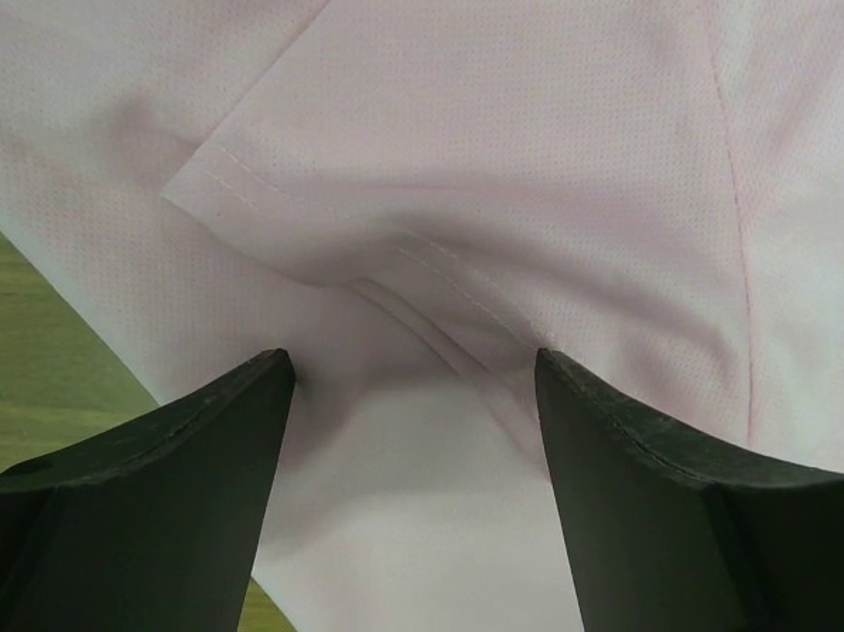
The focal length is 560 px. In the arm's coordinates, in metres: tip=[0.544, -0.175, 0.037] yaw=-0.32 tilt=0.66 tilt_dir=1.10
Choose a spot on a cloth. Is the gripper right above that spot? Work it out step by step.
Cloth: pixel (409, 169)
Where the gripper would land: (410, 348)
Offset right in the image ≈ 0.000 m
Offset up in the image ≈ 0.050 m
Image right, in the arm's axes = (cos(yaw), sin(yaw)) = (cos(-0.32), sin(-0.32)) = (0.949, -0.315)
Image up, in the arm's axes = (-sin(yaw), cos(yaw)) = (0.315, 0.949)
Move = offset right · image right + offset up · image up = 0.000 · (0.949, -0.315) + 0.050 · (0.315, 0.949) = (0.016, 0.047) m
Goal = tip + move = (0.544, -0.175) + (0.016, 0.047) = (0.560, -0.128) m
Length of the move = √(0.016² + 0.047²) = 0.050 m
Lined up (within 0.02 m)? 0.050 ≥ 0.02, so no
